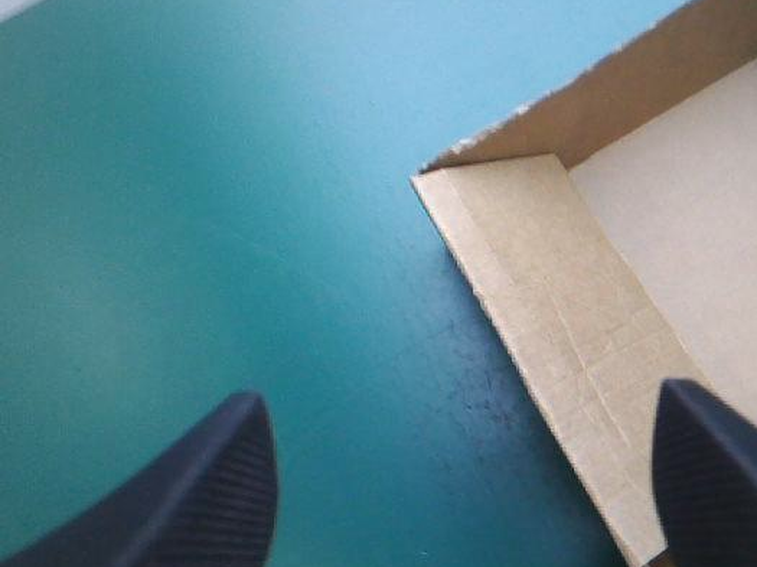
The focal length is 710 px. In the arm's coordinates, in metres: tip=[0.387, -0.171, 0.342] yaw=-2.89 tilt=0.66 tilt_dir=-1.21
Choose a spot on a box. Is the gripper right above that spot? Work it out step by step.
Box: at (700, 212)
Going straight down, the gripper lands at: (508, 453)
Offset right in the picture ≈ 0.110 m
Offset up in the picture ≈ 0.123 m
Picture right, in the arm's axes = (cos(yaw), sin(yaw)) = (cos(-2.89), sin(-2.89)) = (-0.969, -0.249)
Picture up, in the arm's axes = (-sin(yaw), cos(yaw)) = (0.249, -0.969)
Move = offset right × picture right + offset up × picture up = 0.110 × (-0.969, -0.249) + 0.123 × (0.249, -0.969) = (-0.076, -0.147) m
Target = tip + move = (0.387, -0.171) + (-0.076, -0.147) = (0.311, -0.318) m
Distance to move = √((-0.076)² + (-0.147)²) = 0.165 m
Lined up (within 0.02 m)? 0.165 ≥ 0.02, so no
